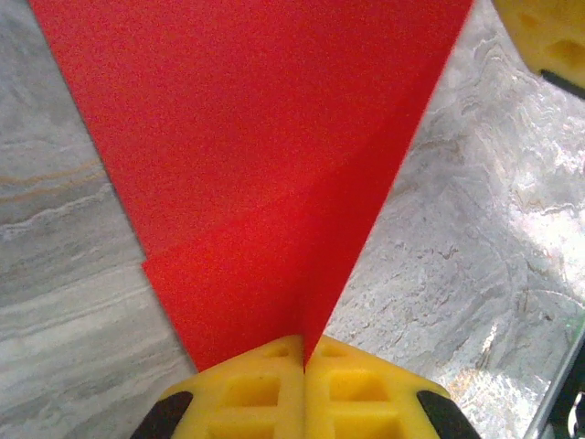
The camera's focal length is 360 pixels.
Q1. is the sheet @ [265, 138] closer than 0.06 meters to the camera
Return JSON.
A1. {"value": false}

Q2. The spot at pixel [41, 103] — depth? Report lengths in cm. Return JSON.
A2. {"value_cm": 7.4}

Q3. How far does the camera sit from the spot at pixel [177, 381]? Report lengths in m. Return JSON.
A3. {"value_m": 0.093}

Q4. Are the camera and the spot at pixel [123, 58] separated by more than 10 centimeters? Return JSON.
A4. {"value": false}

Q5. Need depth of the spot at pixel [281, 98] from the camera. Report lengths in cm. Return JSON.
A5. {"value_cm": 10.6}

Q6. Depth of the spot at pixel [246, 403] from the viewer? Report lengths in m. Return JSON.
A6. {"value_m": 0.073}

